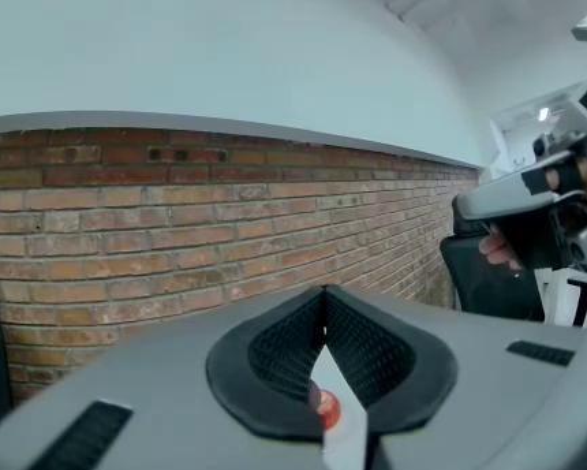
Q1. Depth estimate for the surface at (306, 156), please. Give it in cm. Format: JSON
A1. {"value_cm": 71.9}

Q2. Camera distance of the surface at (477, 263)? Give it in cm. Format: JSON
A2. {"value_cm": 80.6}

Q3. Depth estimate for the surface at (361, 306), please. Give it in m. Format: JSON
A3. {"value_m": 0.090}

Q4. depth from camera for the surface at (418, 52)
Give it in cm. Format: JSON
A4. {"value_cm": 109.5}

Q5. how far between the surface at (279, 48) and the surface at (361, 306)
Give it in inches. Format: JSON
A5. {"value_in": 29.7}

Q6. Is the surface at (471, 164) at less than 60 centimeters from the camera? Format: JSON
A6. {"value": false}

